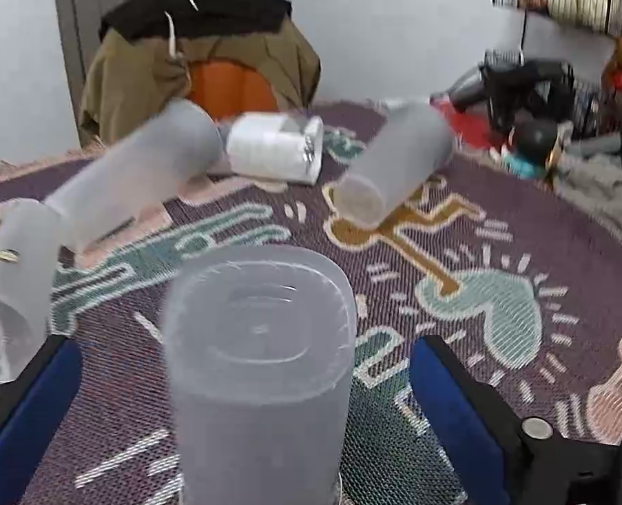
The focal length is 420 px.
Prompt: Taking depth into account, what's the distance between pixel [348, 268] and pixel [43, 378] (centimetres)? A rough figure will do. Answer in a sentence.
Response: I'd say 29 centimeters.

Prompt: How far is pixel [433, 455] from where the picture was taken (centimetres)? A rough figure will do. Tell me briefly.
Response: 23 centimeters, roughly.

Prompt: distance camera pixel [452, 426]
I need it in centimetres. A rough figure will do. Tell me briefly.
Response: Somewhere near 9 centimeters.

Prompt: Tell me the distance from the viewpoint to pixel [348, 268]. I need it in centimetres. A rough figure will do. Answer in a sentence.
Response: It's 36 centimeters away.

Prompt: Could you figure out which of pixel [316, 4] and pixel [43, 378] is farther away? Answer in a sentence.
Response: Pixel [316, 4] is the farther one.

Prompt: Could you estimate how much farther pixel [315, 32] is from the camera than pixel [249, 166] (centimetres)? A rough figure will do. Answer in a sentence.
Response: It's 99 centimeters farther away.

Prompt: Please estimate how far pixel [316, 4] lies from pixel [315, 32]. I need it in centimetres. A rough figure will do. Tell me briefly.
Response: Approximately 11 centimeters.

